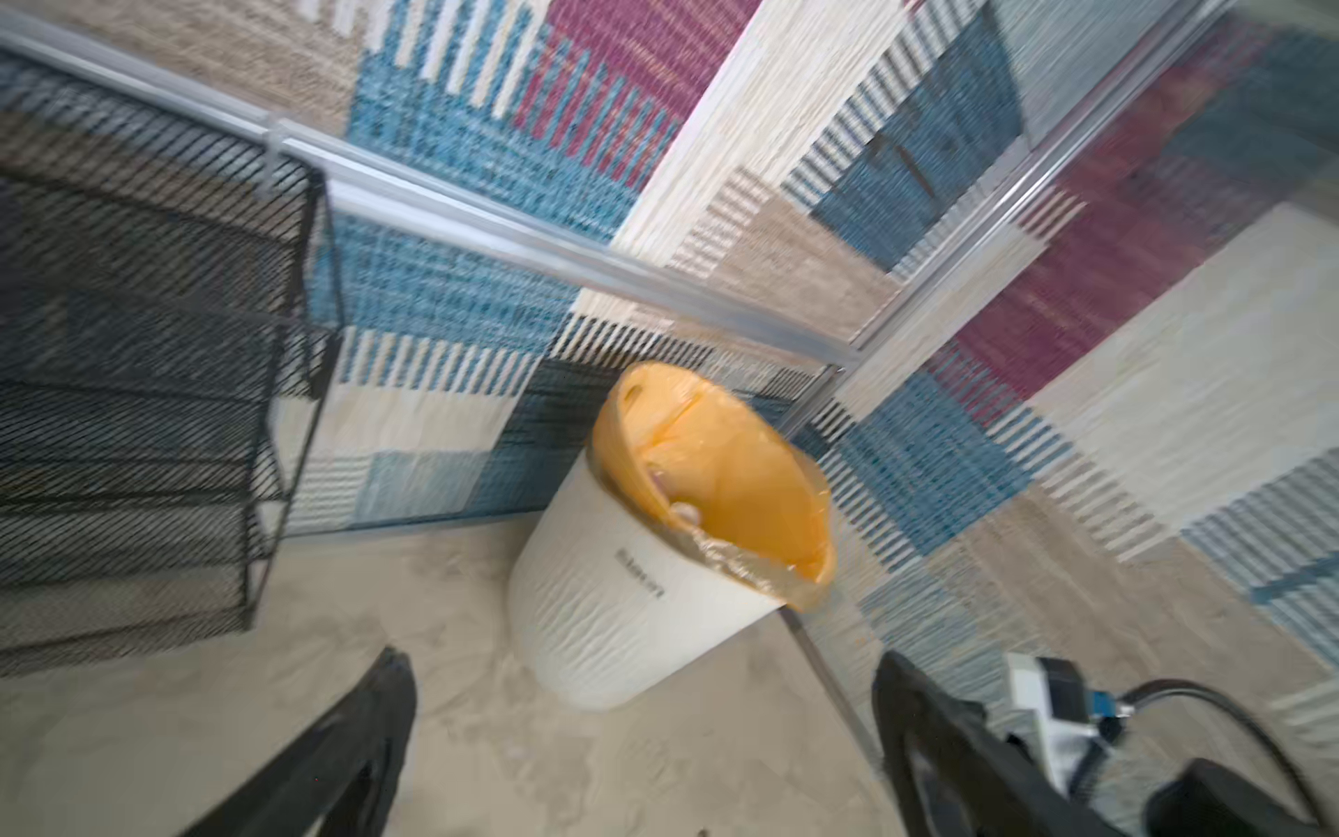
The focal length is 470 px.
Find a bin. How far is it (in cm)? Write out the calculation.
Pixel: (637, 615)
Opposite edges: (555, 495), (770, 614)
Apparent size = sqrt((770 - 555)^2 + (614 - 495)^2) = 246 px
True size: about 21.9 cm
Distance = focal length * true size / apparent size = 470 * 21.9 / 246 = 41.8 cm
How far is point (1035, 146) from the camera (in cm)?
58.9
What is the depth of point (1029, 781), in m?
0.06
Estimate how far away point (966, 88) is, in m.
0.46
